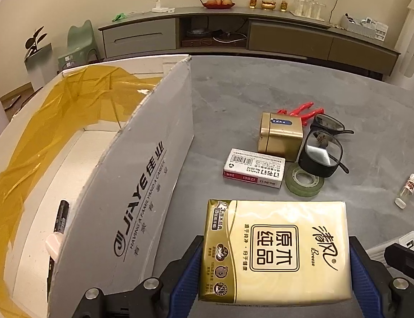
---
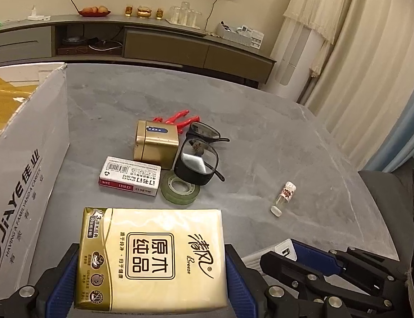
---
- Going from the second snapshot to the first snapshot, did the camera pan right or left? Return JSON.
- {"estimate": "left"}
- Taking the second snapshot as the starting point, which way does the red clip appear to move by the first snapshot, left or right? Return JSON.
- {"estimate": "right"}
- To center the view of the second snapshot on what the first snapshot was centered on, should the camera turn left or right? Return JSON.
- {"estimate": "left"}
